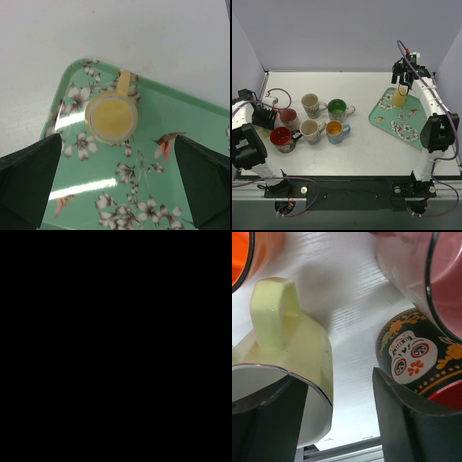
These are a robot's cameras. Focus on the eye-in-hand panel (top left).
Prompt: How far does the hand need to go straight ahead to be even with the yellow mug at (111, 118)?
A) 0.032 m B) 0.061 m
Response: B

